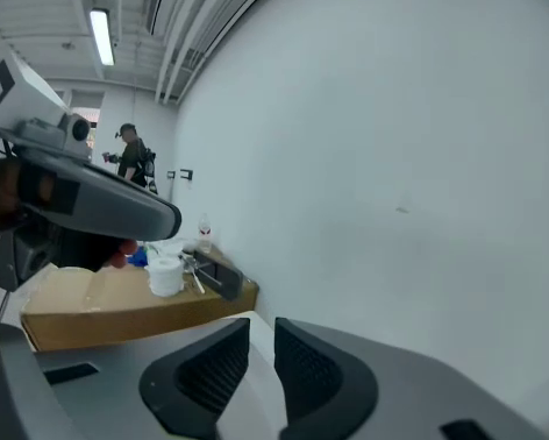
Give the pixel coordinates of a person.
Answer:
(134, 155)

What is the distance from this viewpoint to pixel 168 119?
9.371 feet

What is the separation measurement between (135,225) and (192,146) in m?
1.915

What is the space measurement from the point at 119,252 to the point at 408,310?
463mm

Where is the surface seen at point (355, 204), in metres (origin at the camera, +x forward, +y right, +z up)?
(0.405, 0.193, 0.039)

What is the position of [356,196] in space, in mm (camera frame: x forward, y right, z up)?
(403, 196, 58)

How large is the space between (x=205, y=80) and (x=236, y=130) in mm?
1406

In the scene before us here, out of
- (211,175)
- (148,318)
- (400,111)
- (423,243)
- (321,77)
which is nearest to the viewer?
(423,243)

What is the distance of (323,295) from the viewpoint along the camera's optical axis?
44.7 cm

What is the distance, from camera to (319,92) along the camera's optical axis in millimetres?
494

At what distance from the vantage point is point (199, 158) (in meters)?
1.419

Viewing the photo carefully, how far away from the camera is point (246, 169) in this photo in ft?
2.616

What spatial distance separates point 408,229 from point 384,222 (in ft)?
0.176

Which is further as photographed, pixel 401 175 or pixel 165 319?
pixel 165 319

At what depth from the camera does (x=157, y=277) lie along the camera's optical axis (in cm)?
47.4

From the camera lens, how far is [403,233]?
12.50 inches

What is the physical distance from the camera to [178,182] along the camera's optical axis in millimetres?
2105

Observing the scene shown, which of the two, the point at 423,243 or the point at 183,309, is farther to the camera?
the point at 183,309
